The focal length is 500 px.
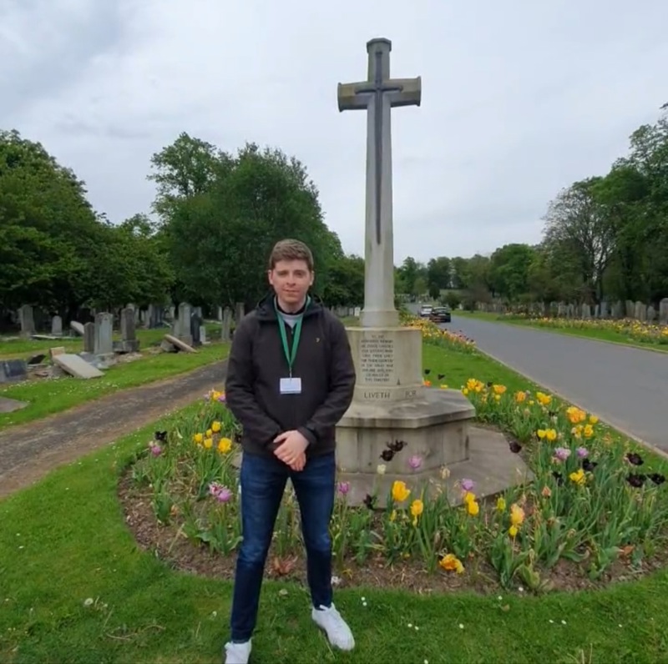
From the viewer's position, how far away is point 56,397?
31.7 ft

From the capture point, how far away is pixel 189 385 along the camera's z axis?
11.6 m

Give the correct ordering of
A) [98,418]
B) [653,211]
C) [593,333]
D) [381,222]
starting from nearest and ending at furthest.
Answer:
1. [381,222]
2. [98,418]
3. [593,333]
4. [653,211]

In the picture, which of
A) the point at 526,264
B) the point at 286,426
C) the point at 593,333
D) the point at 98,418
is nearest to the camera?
the point at 286,426

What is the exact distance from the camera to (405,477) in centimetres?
448

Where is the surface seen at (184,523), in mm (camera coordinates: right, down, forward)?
(-1080, 1389, 3633)

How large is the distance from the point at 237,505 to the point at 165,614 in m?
1.04

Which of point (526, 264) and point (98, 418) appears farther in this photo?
point (526, 264)

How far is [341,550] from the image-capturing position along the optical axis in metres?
3.23

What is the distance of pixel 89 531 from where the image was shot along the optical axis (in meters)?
3.81

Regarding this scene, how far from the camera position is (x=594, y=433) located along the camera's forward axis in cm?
574

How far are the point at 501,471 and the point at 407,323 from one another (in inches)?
792

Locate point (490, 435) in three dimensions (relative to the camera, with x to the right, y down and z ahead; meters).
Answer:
(1.87, 1.24, 5.98)

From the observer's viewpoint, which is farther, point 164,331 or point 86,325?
point 164,331

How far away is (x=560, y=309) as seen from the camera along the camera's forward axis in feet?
179

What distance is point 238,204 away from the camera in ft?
78.6

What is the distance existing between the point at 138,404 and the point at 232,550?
6.71 meters

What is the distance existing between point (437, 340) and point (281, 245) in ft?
58.1

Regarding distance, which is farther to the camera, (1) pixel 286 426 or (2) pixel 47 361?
(2) pixel 47 361

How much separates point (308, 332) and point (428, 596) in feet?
5.92

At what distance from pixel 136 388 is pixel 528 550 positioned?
9.75m

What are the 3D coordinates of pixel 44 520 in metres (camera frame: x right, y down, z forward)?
(-2.33, 1.52, 4.04)

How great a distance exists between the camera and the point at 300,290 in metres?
2.40
